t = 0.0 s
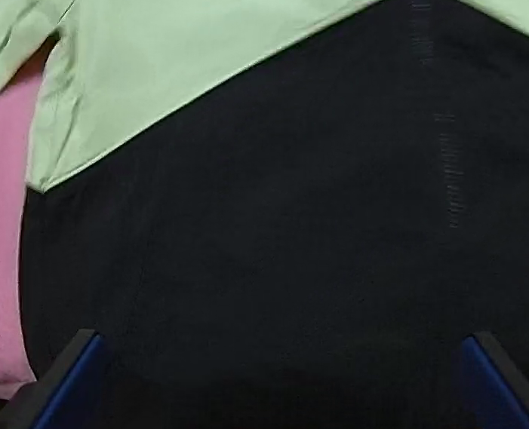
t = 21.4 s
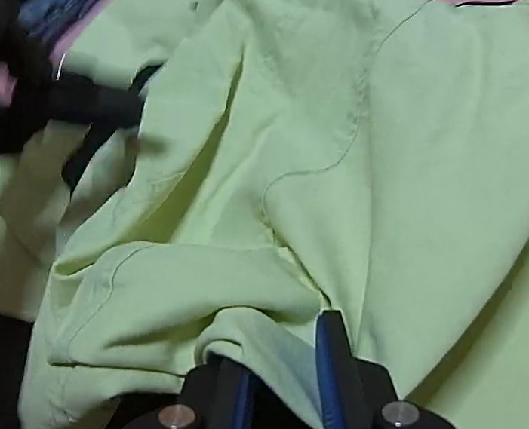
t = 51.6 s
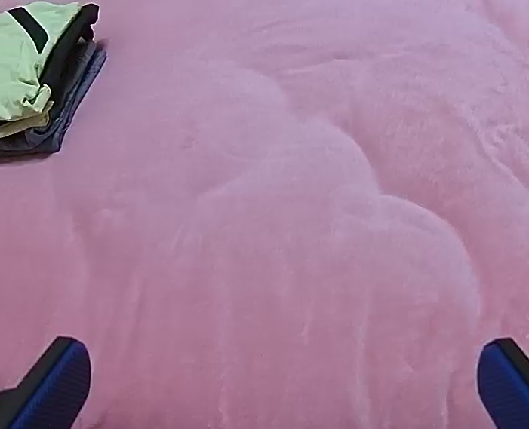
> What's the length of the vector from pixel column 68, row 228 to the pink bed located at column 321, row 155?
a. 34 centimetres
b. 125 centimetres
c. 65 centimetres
a
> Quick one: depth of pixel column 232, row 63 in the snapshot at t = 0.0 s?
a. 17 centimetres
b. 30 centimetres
b
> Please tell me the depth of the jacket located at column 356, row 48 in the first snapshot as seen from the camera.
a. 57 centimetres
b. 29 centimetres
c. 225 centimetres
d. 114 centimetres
b
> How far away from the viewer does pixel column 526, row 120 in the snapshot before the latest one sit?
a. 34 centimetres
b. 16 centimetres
b
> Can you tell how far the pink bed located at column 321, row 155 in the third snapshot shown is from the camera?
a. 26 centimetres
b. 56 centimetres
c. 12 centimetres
b
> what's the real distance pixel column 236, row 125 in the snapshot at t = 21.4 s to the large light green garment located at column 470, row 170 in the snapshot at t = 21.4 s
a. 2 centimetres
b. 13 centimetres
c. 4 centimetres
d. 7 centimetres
b
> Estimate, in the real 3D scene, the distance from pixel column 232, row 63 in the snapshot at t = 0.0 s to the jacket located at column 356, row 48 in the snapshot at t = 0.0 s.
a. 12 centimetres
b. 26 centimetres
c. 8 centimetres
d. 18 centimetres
c
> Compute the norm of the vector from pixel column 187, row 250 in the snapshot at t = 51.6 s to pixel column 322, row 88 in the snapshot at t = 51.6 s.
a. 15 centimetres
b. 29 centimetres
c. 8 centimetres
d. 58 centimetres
b
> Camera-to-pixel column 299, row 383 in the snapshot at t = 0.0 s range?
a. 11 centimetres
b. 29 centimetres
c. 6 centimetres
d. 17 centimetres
b
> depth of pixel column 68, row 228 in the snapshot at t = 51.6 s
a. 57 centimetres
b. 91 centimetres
a
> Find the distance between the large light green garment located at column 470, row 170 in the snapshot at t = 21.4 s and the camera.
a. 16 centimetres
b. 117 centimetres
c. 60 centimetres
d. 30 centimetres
a
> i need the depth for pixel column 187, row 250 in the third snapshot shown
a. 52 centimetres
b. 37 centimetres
a
